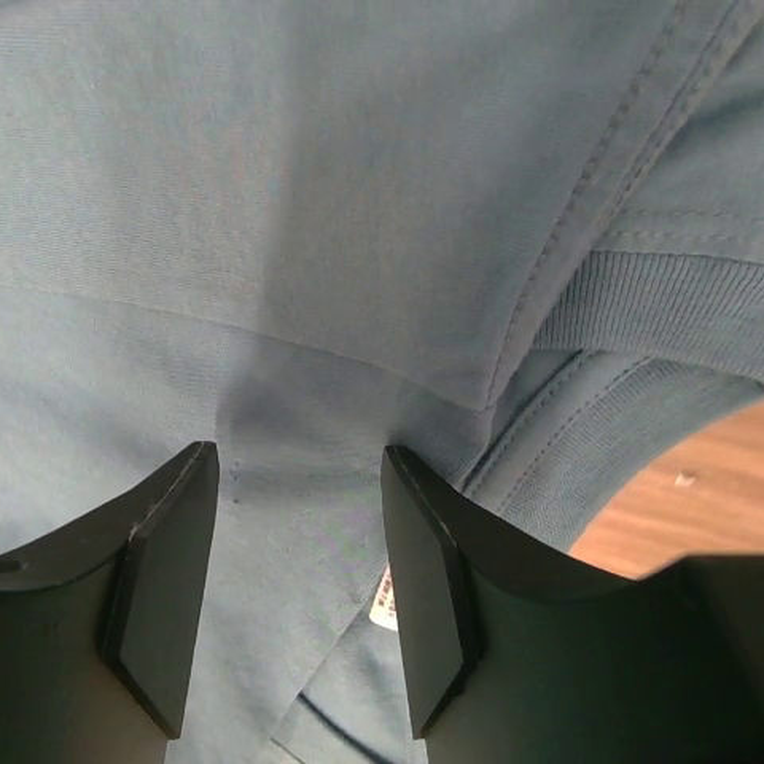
Operator: What should the robot do to move the ribbed collar near column 688, row 311 to where the white label near column 381, row 597 is? Give the distances along the camera's left/right, up/down and forward/back.
Robot: left 52 mm, down 73 mm, forward 53 mm
Operator: The cloth near column 276, row 239 is the destination. Which way should the ribbed collar near column 688, row 311 be pushed: left or right?
Robot: left
Operator: In the image, going from the cloth near column 276, row 239 to the white label near column 381, row 597, is the direction up or down?
Robot: down
